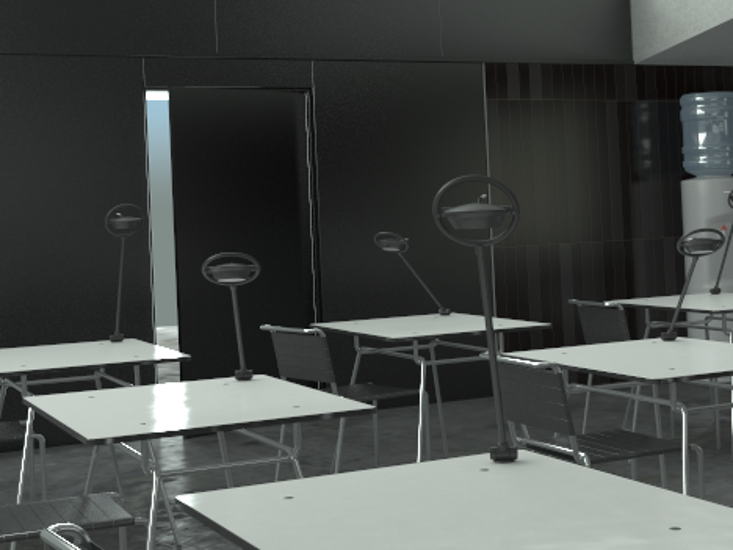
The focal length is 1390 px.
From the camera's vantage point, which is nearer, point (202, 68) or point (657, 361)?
point (657, 361)

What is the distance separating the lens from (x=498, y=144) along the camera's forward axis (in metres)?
8.19

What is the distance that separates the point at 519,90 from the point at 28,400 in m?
4.86

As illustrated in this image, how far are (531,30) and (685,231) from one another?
1566mm

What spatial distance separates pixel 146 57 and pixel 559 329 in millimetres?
2929

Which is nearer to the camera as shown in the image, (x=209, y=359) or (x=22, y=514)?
(x=22, y=514)

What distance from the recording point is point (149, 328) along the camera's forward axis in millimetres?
7434

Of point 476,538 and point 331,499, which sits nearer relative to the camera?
point 476,538

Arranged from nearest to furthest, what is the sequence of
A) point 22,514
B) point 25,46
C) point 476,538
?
point 476,538
point 22,514
point 25,46

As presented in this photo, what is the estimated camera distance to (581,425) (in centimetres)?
705

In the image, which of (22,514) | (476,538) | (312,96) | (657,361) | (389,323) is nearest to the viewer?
(476,538)

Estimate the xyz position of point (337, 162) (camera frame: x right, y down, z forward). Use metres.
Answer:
(-0.16, -0.63, 7.81)

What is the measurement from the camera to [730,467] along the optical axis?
576 centimetres

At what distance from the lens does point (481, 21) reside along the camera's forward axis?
26.7ft

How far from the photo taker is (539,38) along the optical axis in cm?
829

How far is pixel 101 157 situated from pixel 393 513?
5.31m

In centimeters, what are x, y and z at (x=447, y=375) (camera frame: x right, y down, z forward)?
(47, 58, 812)

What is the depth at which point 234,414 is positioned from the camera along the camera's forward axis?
3.49m

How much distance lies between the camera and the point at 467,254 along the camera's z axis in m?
8.14

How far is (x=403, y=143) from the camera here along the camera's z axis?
26.1ft

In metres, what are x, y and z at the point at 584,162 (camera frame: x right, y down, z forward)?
(1.34, -0.69, 8.42)

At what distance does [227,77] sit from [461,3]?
150 cm

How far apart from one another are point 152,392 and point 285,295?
3.73 meters
